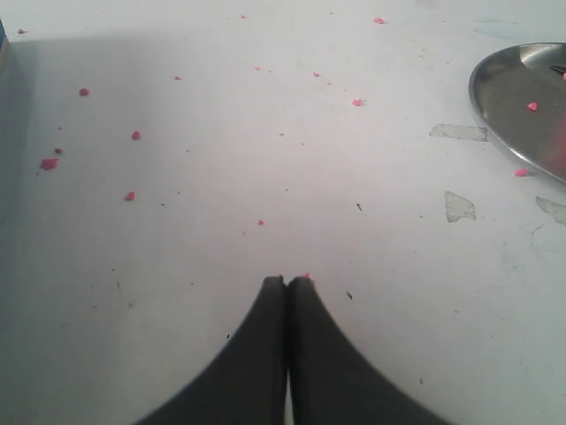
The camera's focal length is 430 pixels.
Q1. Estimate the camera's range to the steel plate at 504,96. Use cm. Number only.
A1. 41.5

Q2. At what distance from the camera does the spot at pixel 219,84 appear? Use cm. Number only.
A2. 42.6

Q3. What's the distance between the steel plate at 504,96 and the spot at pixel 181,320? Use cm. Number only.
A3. 35.4

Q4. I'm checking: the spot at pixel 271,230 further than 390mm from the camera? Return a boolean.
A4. false

